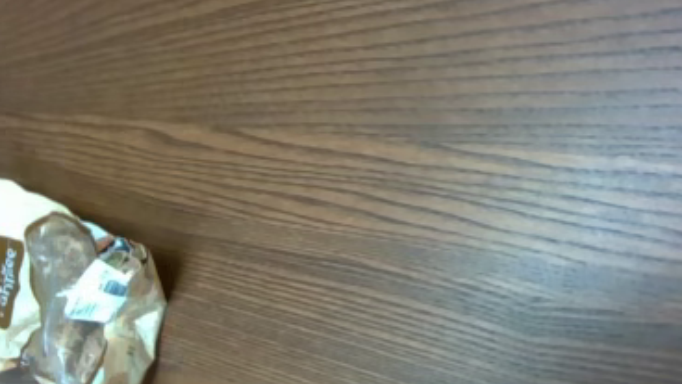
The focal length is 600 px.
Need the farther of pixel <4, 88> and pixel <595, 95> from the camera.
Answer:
pixel <4, 88>
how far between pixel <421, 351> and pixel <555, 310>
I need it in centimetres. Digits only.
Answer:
7.2
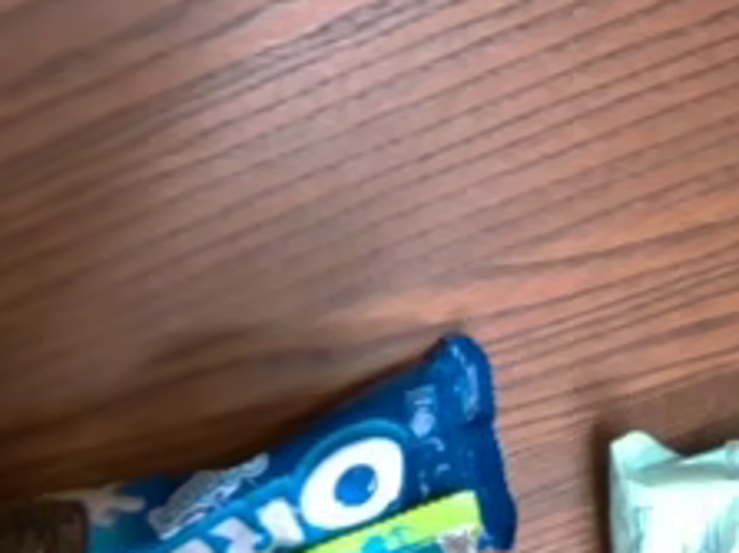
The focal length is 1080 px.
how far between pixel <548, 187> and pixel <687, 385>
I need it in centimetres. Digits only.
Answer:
8.1
